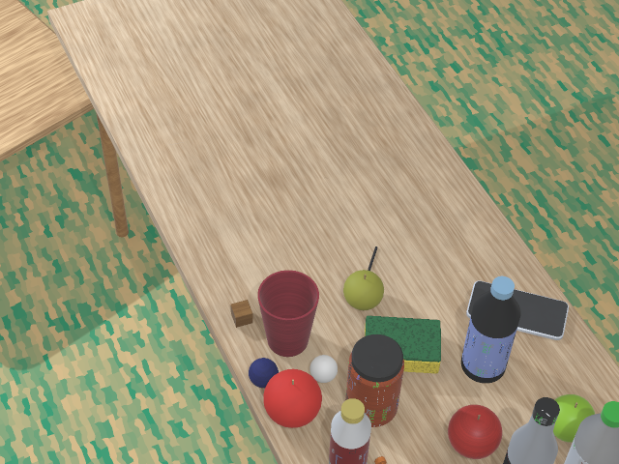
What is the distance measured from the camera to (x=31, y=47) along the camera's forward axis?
95.46 inches

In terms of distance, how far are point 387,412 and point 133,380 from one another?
38.00 inches

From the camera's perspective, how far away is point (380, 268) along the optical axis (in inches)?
72.19

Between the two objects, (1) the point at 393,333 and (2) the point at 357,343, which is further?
(1) the point at 393,333

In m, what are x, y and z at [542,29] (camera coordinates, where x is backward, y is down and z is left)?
(-3.184, -0.545, -0.626)

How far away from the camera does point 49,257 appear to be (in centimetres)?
266.4

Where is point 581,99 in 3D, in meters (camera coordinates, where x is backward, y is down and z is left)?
(-3.020, -0.340, -0.695)

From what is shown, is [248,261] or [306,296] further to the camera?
[248,261]

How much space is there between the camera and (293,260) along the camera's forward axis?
183.9cm

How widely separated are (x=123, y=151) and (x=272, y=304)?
0.436 metres

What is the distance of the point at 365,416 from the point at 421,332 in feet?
0.734

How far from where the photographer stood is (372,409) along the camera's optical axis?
1.613 metres

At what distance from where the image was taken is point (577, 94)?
9.942 feet

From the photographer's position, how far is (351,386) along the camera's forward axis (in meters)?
1.603

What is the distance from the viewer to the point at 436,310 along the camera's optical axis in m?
1.785

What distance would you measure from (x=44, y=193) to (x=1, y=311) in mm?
342

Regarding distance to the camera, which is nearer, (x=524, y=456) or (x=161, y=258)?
(x=524, y=456)
